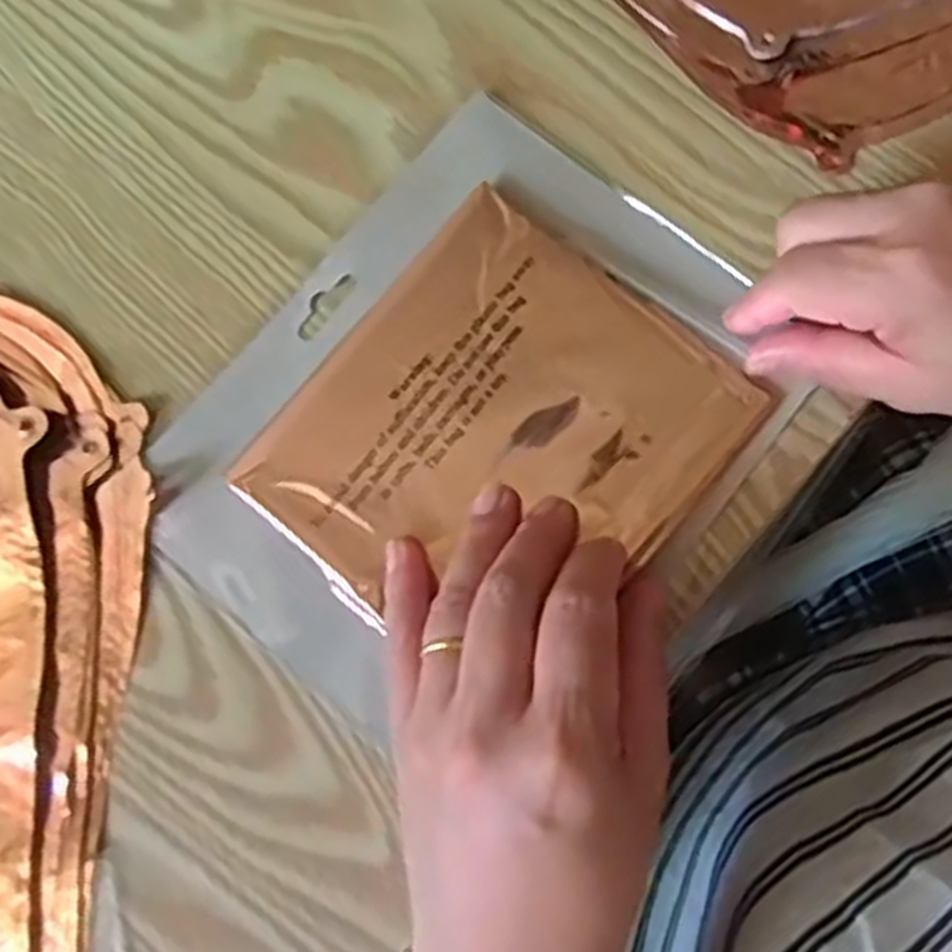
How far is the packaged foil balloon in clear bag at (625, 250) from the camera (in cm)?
33.8
